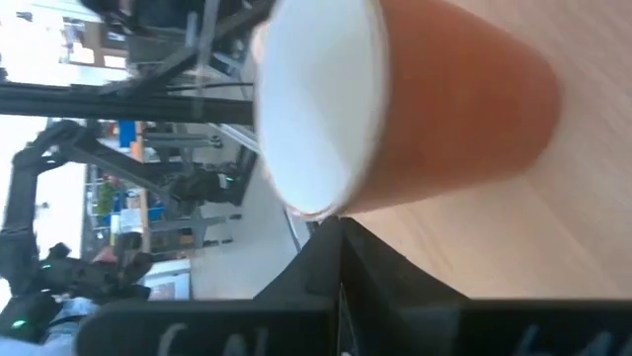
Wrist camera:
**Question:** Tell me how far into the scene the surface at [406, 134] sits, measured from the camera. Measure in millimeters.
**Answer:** Roughly 104 mm

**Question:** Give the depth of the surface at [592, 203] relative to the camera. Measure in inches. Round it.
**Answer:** Roughly 5 in

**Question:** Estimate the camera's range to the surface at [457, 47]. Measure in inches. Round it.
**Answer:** Roughly 4 in

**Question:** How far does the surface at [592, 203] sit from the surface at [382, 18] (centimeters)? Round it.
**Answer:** Roughly 13 cm

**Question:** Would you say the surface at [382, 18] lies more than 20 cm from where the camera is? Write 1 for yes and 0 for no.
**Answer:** 0

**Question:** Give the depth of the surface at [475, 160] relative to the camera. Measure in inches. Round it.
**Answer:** Roughly 5 in

